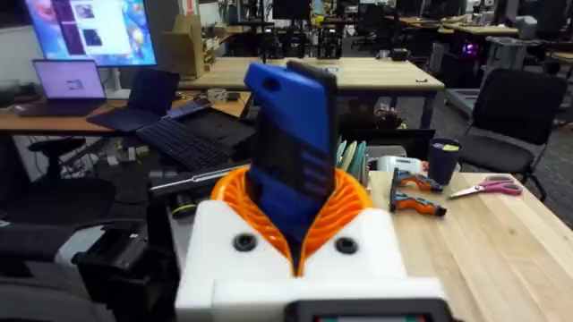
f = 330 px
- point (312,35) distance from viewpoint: 4.31 metres
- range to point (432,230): 0.68 metres
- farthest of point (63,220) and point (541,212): point (63,220)
